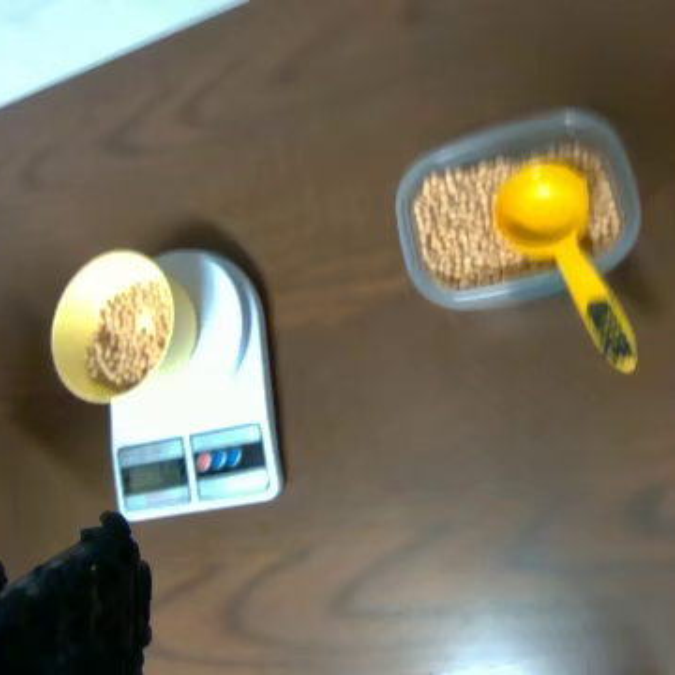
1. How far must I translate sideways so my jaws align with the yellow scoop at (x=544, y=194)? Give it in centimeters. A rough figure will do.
8 cm to the right
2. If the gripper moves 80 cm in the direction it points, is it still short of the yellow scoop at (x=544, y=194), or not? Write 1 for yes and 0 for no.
0
